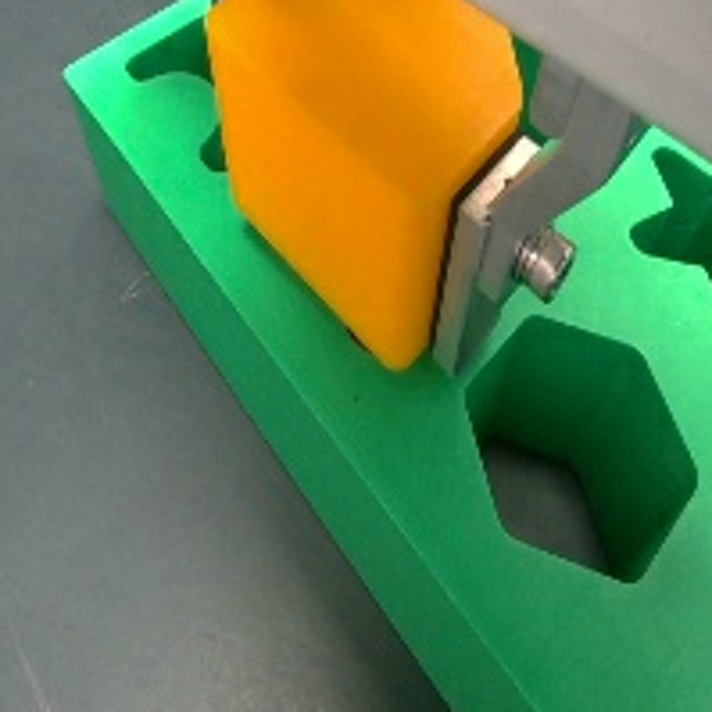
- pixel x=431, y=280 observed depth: 129 millimeters
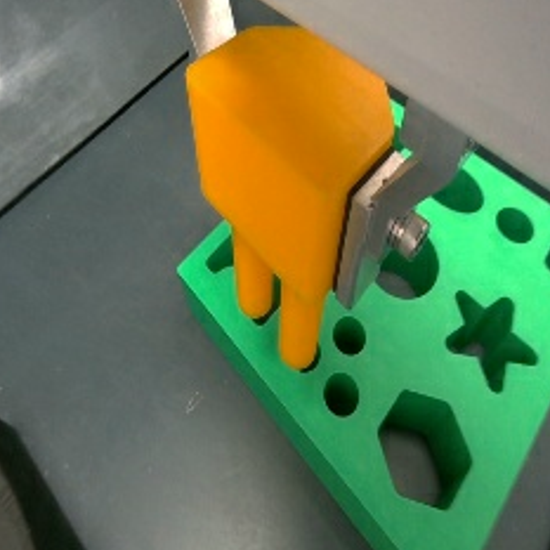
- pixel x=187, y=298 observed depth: 295 millimeters
